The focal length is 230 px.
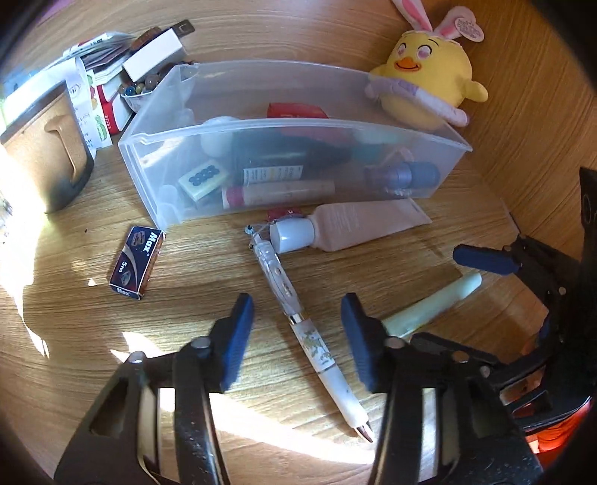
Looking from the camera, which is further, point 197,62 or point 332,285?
point 197,62

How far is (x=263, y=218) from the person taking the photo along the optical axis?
16.3 cm

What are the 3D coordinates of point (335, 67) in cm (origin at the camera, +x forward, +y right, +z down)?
(20.6, 4.3, -20.1)

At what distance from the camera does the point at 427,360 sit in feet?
0.209

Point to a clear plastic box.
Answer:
(163,194)

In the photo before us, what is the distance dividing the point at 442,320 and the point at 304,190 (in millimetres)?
140

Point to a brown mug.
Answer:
[44,149]

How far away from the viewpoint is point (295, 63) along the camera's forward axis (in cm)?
19.2

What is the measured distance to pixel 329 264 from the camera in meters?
0.151

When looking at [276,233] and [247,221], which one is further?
[247,221]

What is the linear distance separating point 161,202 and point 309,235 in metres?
0.098

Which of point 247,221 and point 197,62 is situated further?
point 197,62

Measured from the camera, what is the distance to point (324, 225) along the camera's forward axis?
0.492 feet

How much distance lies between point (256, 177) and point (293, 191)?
31mm

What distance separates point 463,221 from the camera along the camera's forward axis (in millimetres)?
202

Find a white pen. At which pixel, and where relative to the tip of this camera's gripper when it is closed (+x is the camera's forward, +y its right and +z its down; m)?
[298,324], offset (-0.014, 0.000, 0.009)

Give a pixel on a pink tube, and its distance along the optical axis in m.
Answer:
(366, 223), 0.163 m

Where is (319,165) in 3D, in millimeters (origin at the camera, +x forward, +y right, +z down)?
(141, 13, -48)

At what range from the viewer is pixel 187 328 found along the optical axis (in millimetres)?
113

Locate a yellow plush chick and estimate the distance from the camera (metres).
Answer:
(425, 78), 0.215 metres

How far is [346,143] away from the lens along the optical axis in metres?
0.127

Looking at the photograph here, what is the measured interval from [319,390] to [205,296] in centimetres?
8.5
